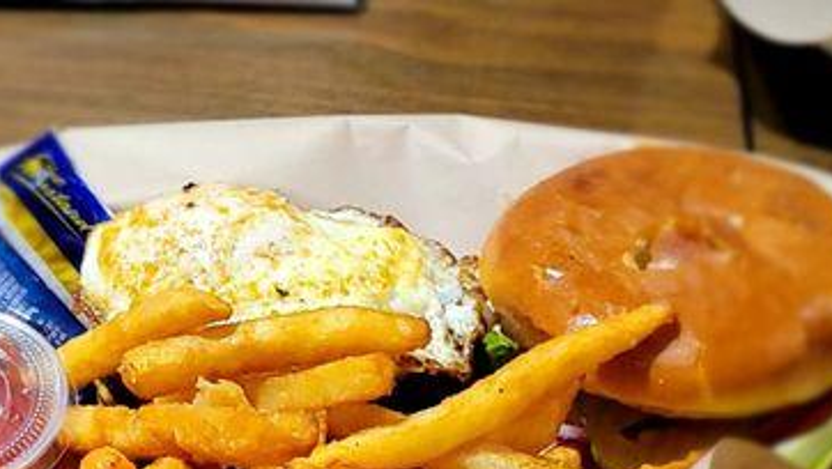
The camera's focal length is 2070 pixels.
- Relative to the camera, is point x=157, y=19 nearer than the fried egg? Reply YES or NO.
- NO
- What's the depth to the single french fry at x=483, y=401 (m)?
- 0.538 m
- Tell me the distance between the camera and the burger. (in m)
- 0.505 m
